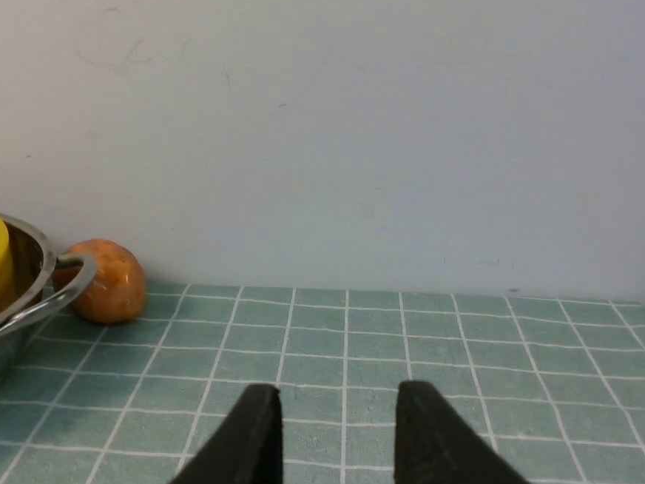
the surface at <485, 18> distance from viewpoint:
520 mm
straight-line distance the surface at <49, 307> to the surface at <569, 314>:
422 mm
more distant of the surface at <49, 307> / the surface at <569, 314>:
the surface at <569, 314>
